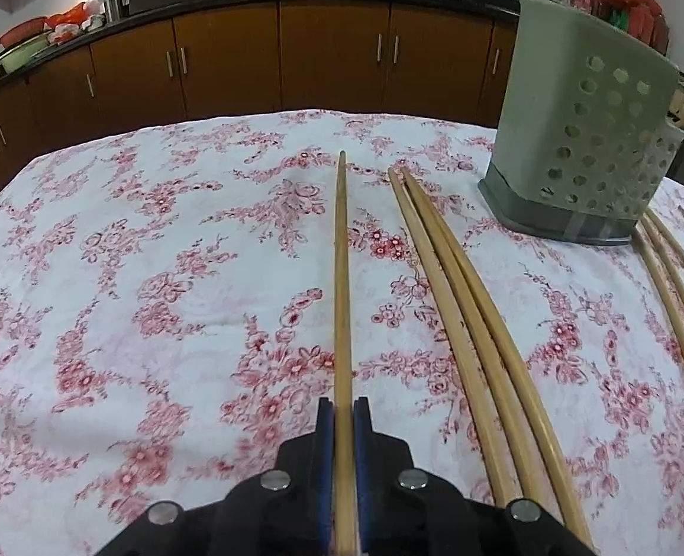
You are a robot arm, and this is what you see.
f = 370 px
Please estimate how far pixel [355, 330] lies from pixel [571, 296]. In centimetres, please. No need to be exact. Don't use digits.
Thirteen centimetres
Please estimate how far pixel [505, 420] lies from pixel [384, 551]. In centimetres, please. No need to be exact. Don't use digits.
Nine centimetres
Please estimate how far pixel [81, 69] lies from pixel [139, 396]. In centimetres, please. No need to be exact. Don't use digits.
One hundred fifty-nine centimetres
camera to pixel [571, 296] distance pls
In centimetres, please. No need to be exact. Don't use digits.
Eighteen centimetres
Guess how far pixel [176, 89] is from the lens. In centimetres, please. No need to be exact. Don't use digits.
One hundred sixteen centimetres
